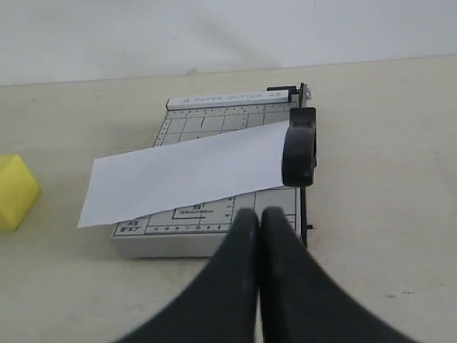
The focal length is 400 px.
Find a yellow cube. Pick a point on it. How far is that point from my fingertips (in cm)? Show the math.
Where the fingertips would meet: at (259, 235), depth ~ 12.0 cm
Yellow cube: at (19, 186), depth ~ 46.5 cm
Forward = object depth - fingertip depth = 46.5 - 12.0 = 34.5 cm
Right of the fingertips ~ -27.5 cm
Down from the fingertips ~ 3.5 cm
Distance = sqrt(forward**2 + right**2 + down**2) = sqrt(34.5**2 + (-27.5)**2 + 3.5**2) = 44.3 cm
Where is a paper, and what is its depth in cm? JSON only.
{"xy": [136, 184], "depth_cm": 42.9}
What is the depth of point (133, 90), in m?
0.67
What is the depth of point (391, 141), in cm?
48.5
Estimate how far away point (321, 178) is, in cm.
45.3
